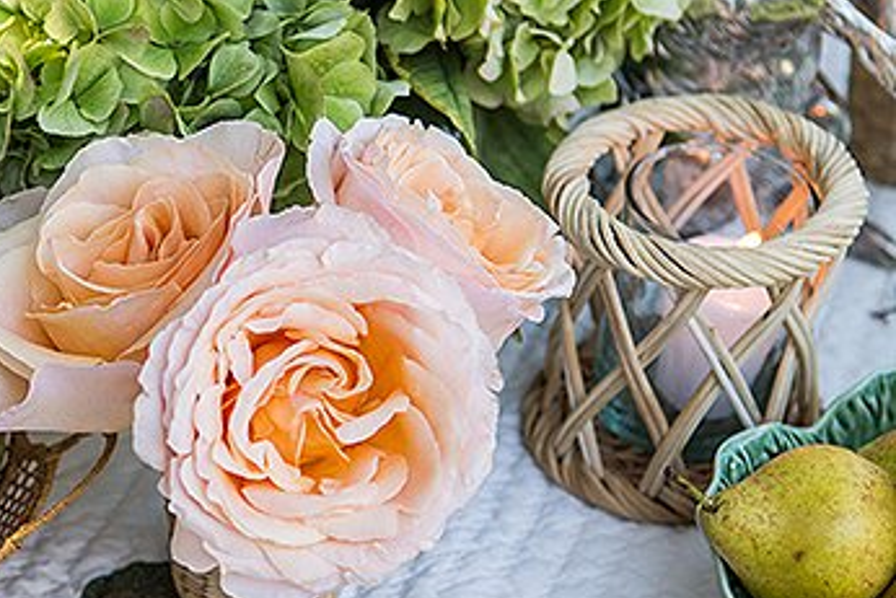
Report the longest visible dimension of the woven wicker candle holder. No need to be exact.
Roughly 139 millimetres.
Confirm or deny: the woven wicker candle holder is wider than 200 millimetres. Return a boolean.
False
